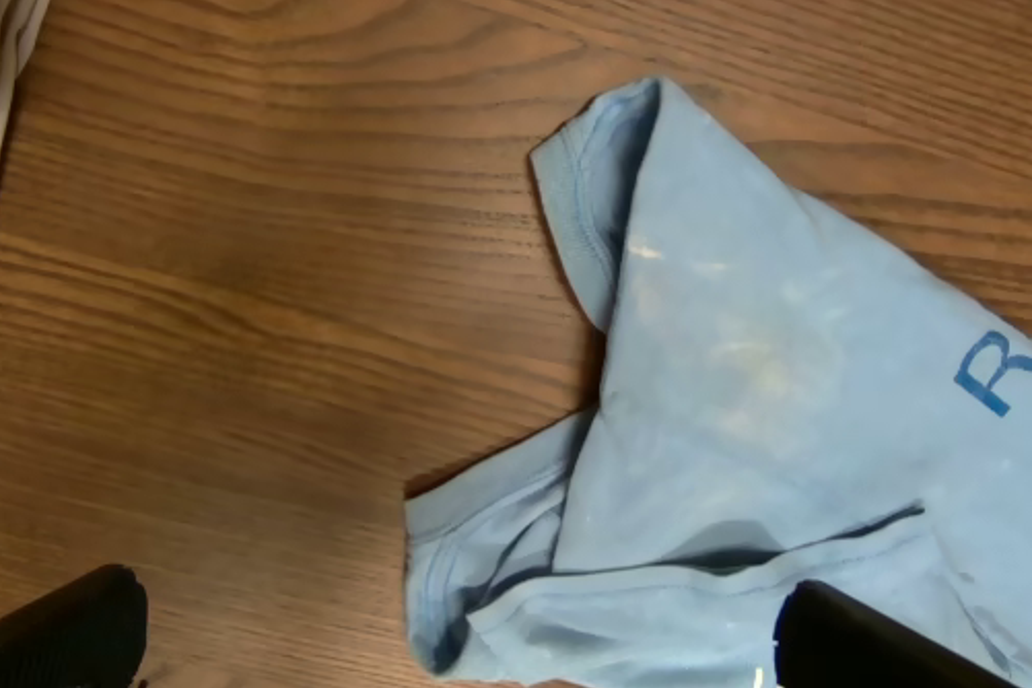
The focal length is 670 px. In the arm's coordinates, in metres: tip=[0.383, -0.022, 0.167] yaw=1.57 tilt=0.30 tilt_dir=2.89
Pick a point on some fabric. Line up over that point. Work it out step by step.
Fabric: pixel (841, 437)
Going straight down, the gripper lands at: (430, 379)
Offset right in the picture: about 0.162 m
Offset up in the picture: about -0.021 m
Picture right, in the arm's axes = (cos(yaw), sin(yaw)) = (cos(1.57), sin(1.57)) = (0.001, 1.000)
Picture up, in the arm's axes = (-sin(yaw), cos(yaw)) = (-1.000, 0.001)
Move = offset right * picture right + offset up * picture up = 0.162 * (0.001, 1.000) + (-0.021) * (-1.000, 0.001) = (0.021, 0.162) m
New position = tip + move = (0.383, -0.022) + (0.021, 0.162) = (0.404, 0.140) m
Length of the move = sqrt(0.021^2 + 0.162^2) = 0.163 m
Lined up before moving (within 0.02 m)? 0.163 >= 0.02, so no
